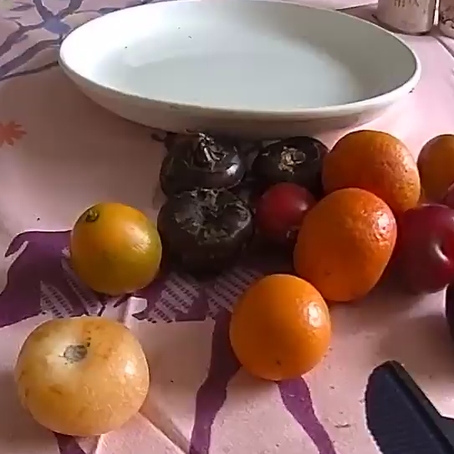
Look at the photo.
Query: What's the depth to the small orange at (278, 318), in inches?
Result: approx. 6.5 in
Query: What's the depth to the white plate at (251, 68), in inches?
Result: approx. 14.8 in
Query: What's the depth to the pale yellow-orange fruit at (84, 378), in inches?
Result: approx. 5.9 in
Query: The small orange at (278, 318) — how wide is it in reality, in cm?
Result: approx. 3.4 cm
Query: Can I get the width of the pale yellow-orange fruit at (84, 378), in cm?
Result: approx. 4.2 cm
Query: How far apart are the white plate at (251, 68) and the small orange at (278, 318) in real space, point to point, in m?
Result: approx. 0.262 m
